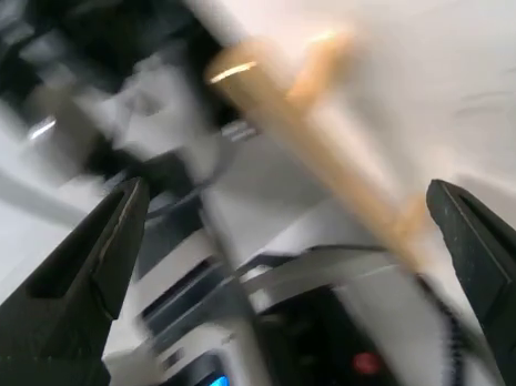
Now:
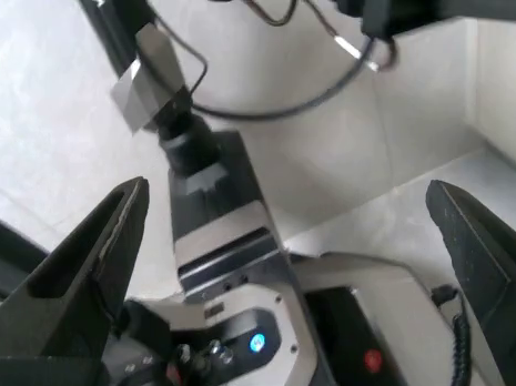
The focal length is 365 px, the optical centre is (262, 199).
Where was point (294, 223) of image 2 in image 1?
[290, 212]
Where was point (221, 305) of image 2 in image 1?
[178, 353]
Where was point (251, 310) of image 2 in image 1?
[205, 354]
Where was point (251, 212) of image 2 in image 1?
[196, 241]
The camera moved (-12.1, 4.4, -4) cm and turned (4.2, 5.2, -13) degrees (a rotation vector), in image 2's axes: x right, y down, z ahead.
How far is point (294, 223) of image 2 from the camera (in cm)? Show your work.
Match in image 1: (290, 212)
Lens distortion: small
Corrected for the turn = (290, 212) rotated by (-4.2, -5.2, 13) degrees = (250, 241)
Shift in x = 250 - 294 = -44 px
Pixels from centre = 250 - 262 = -12 px
Depth = (focal length · move right - pixels from centre · move ahead) / shift = (365 · (-12.1) - (-12) · (-4)) / (-44) = (-4416.5 - 48) / (-44) = -4464.5 / (-44) = 101.5 cm
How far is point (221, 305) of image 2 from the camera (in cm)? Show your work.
Match in image 1: (178, 353)
Lens distortion: small
Corrected for the turn = (178, 353) rotated by (-4.2, -5.2, 13) degrees = (101, 362)
Shift in x = 101 - 221 = -120 px
Pixels from centre = 101 - 262 = -161 px
Depth = (focal length · move right - pixels from centre · move ahead) / shift = (365 · (-12.1) - (-161) · (-4)) / (-120) = (-4416.5 - 644) / (-120) = -5060.5 / (-120) = 42.2 cm
